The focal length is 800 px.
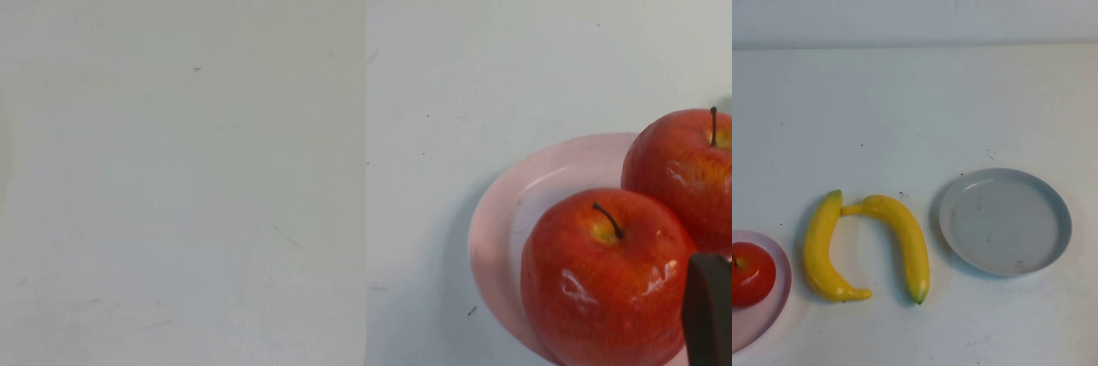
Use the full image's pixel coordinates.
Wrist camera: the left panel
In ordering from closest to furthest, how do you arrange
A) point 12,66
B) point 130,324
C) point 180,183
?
point 130,324 < point 180,183 < point 12,66

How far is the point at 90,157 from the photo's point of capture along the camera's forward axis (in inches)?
14.89

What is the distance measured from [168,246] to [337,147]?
10.3cm

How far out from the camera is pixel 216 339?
11.48 inches

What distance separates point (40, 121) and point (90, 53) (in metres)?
0.071

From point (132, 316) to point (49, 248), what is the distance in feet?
0.169

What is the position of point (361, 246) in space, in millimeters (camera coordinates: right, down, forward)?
(71, 26, 329)

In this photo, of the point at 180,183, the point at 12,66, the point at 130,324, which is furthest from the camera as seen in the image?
the point at 12,66

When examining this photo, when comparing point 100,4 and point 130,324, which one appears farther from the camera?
point 100,4

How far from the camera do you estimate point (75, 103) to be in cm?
41.5

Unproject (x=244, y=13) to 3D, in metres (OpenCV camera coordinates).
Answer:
(0.037, -0.102, 0.490)

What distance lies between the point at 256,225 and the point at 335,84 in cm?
12.0

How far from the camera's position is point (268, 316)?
0.301 meters

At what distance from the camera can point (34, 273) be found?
1.044ft

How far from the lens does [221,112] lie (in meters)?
0.407

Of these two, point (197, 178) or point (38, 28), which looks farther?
point (38, 28)

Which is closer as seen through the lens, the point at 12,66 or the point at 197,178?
the point at 197,178

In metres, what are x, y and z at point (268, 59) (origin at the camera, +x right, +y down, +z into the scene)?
(0.046, -0.068, 0.447)

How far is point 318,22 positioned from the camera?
479mm

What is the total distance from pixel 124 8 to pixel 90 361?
27.4 cm

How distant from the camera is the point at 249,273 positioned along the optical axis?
0.318 m

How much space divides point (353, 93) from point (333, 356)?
172 mm

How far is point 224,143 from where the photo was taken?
38.5 centimetres
